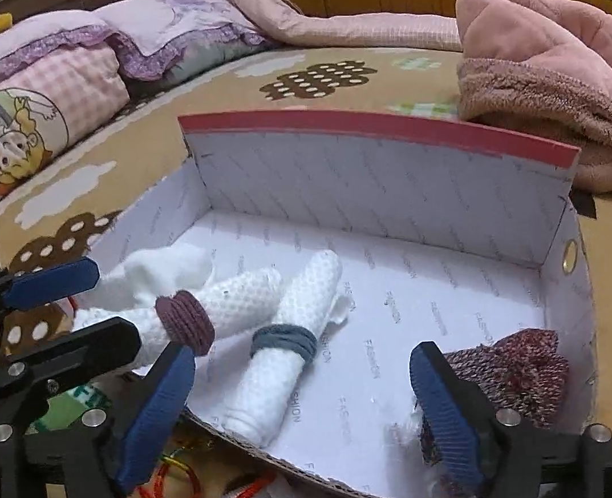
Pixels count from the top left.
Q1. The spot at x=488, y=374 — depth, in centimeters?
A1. around 11.7 cm

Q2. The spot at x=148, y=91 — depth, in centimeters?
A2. around 80.3 cm

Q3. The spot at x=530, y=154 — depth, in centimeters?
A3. around 14.8 cm

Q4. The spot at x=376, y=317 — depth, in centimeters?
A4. around 19.0 cm

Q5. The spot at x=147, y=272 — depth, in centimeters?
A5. around 17.9 cm

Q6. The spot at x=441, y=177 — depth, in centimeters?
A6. around 18.8 cm

